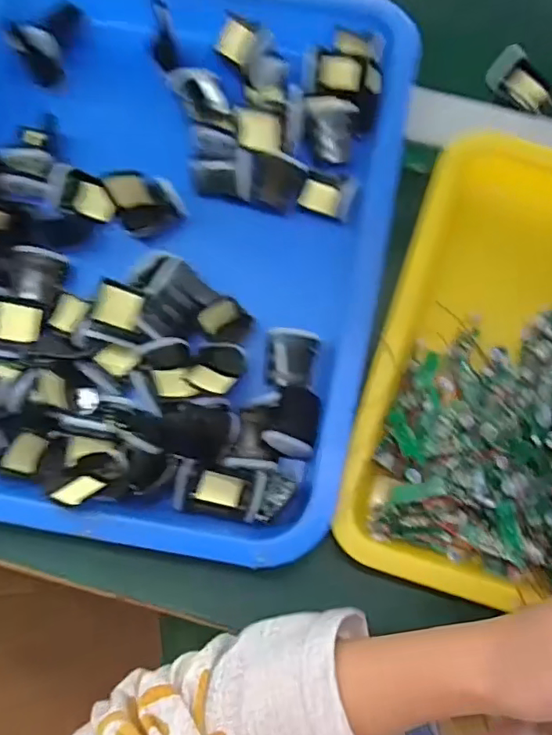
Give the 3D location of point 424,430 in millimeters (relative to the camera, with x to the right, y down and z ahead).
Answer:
(105, 45, 372)

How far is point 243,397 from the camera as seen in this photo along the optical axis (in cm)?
39.4

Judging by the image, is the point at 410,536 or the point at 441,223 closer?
the point at 410,536

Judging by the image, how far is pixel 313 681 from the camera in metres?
0.235

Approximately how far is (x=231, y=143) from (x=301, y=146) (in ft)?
0.176

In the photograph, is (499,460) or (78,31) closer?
(499,460)

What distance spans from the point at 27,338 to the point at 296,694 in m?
0.306

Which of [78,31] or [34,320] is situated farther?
[78,31]

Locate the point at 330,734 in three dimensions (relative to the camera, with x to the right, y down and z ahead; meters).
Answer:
(0.024, 0.165, 0.226)

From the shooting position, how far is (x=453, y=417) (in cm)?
37.1

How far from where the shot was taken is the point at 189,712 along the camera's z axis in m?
0.247

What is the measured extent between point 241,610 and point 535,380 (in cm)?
26.0

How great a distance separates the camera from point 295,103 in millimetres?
451

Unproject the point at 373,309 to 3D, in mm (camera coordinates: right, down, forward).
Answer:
(69, -38, 378)

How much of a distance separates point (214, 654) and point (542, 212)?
1.239 ft

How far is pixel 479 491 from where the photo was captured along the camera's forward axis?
34.1cm

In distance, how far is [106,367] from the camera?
0.419 meters

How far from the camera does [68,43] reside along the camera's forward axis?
51.5 cm

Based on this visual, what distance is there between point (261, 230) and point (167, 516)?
0.756 feet

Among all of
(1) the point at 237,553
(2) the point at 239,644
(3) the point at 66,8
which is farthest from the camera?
(3) the point at 66,8

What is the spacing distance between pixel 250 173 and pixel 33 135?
173mm

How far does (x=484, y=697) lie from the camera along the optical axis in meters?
0.198

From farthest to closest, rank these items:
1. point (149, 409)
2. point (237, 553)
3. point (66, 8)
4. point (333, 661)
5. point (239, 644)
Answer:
point (66, 8), point (149, 409), point (237, 553), point (239, 644), point (333, 661)
